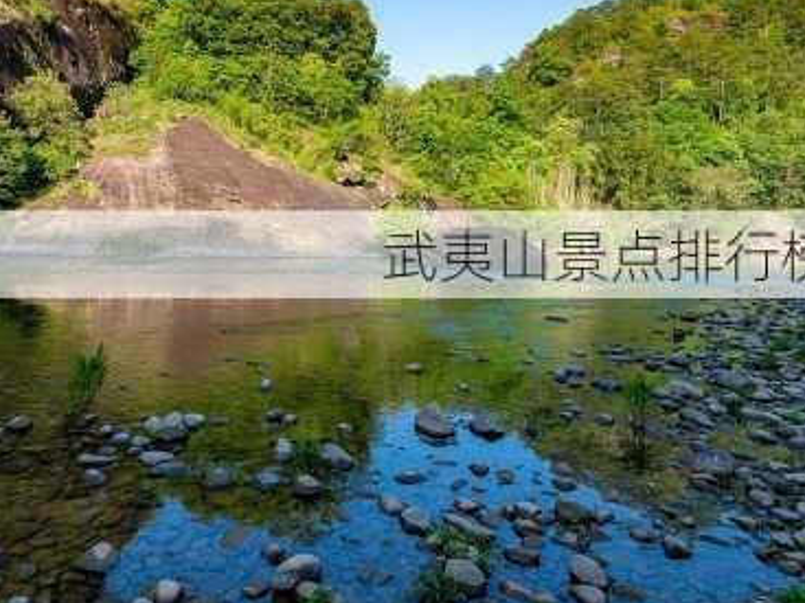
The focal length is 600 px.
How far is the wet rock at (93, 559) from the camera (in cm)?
411.7
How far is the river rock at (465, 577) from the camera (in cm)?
395.5
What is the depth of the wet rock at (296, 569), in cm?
400.8
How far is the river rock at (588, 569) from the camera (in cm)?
403.7
